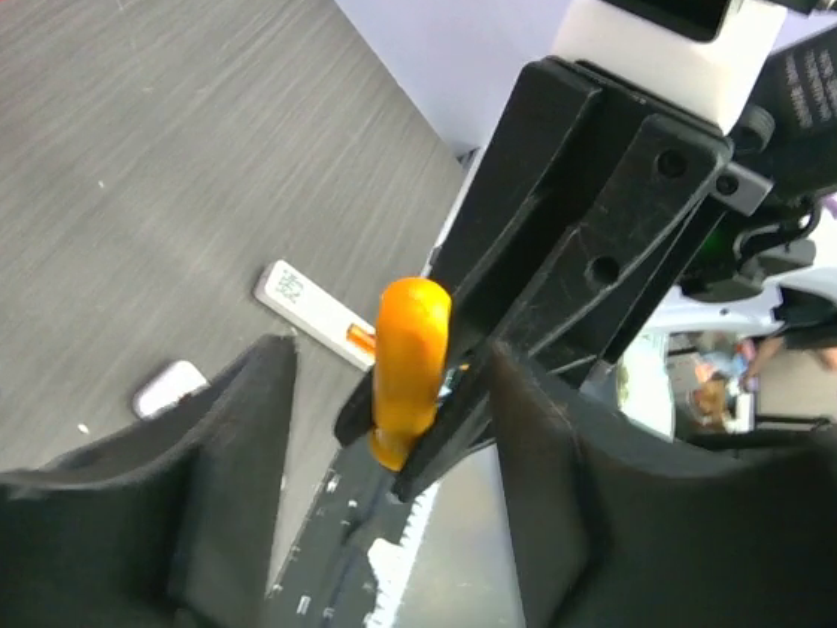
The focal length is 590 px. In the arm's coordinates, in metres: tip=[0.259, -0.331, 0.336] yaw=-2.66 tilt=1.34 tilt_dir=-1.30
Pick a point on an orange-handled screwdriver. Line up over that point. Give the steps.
Orange-handled screwdriver: pixel (409, 354)
Going straight down, the gripper lands at: (43, 440)
Error right in the image ≈ -0.012 m (as if seen from straight overhead; perspective puts the point's pixel right of the landing spot)
Error up in the image ≈ -0.008 m (as if seen from straight overhead; perspective puts the point's pixel above the landing spot)
Image right, in the arm's axes = (cos(yaw), sin(yaw)) = (cos(-2.66), sin(-2.66)) = (-0.886, -0.463)
Image up, in the arm's axes = (-sin(yaw), cos(yaw)) = (0.463, -0.886)
Move = error right × image right + error up × image up = -0.012 × (-0.886, -0.463) + (-0.008) × (0.463, -0.886) = (0.007, 0.013) m
Target = tip + move = (0.259, -0.331) + (0.007, 0.013) = (0.266, -0.318) m
Length of the move = √(0.007² + 0.013²) = 0.015 m
Lined up already (within 0.02 m)? 0.015 < 0.02, so yes
